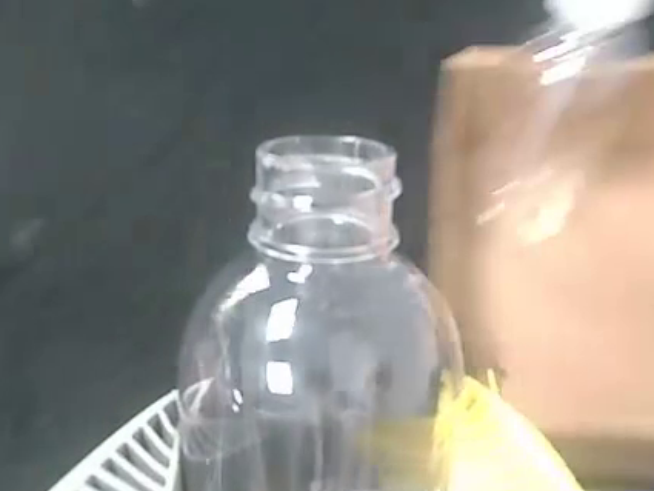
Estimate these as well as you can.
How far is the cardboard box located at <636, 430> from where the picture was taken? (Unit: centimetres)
22.7 cm
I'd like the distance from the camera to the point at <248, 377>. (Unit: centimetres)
9.8 cm
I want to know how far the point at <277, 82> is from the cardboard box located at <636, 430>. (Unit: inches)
9.5 in
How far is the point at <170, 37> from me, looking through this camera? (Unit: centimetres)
39.6 cm
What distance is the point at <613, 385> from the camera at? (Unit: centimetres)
28.3 cm
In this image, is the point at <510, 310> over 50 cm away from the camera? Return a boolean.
false
